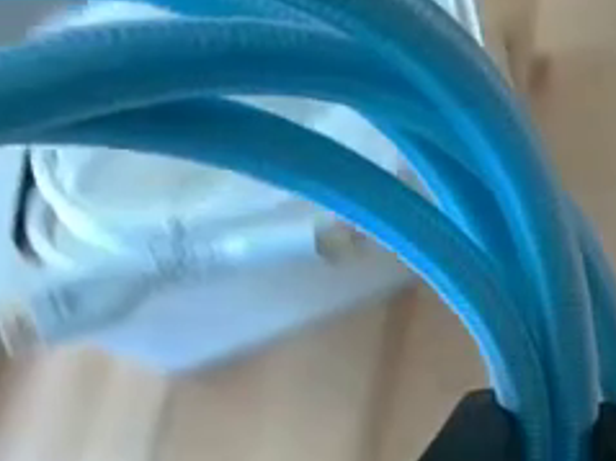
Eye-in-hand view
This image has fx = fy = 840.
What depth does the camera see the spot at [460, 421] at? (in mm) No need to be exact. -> It's 94 mm away.
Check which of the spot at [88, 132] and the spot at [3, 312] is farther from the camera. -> The spot at [3, 312] is further away.
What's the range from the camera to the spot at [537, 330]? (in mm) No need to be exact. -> Close to 96 mm.
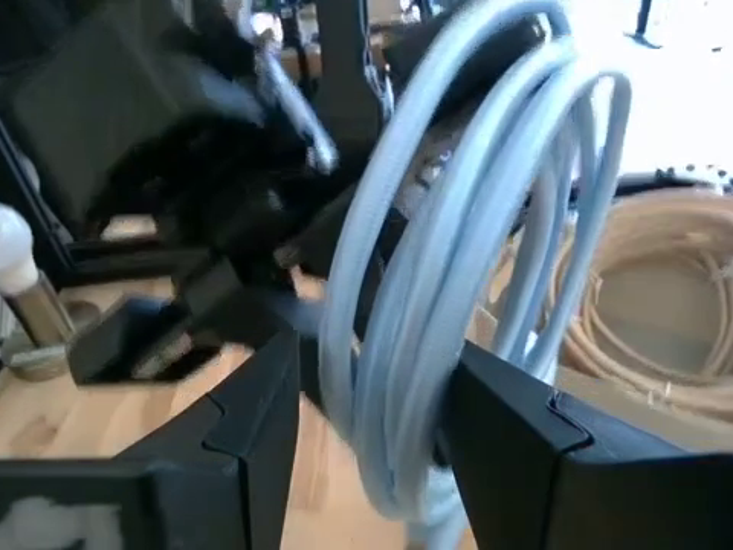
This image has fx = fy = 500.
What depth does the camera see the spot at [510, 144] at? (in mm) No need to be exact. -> It's 92 mm away.
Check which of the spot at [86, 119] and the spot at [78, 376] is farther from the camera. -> The spot at [78, 376] is further away.
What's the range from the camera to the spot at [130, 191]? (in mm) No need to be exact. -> Close to 119 mm.
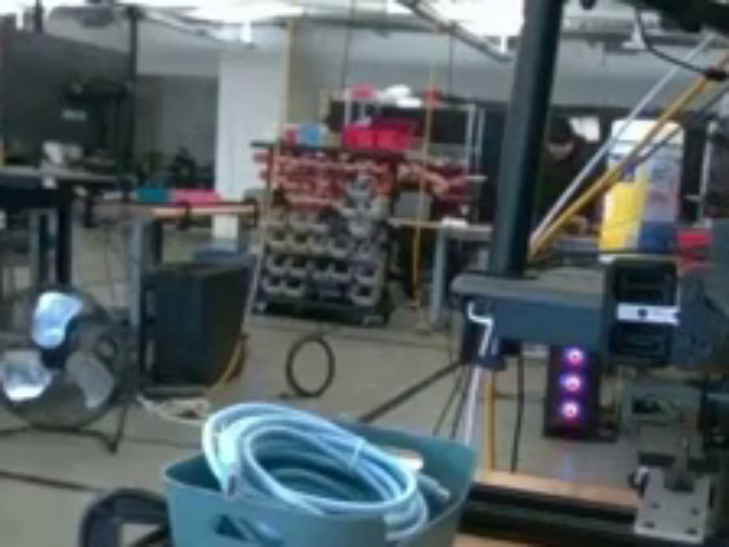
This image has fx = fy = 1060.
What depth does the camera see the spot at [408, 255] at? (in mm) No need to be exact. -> It's 5959 mm away.
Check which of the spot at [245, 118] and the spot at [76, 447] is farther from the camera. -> The spot at [245, 118] is further away.
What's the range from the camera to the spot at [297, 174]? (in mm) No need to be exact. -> Close to 5724 mm.
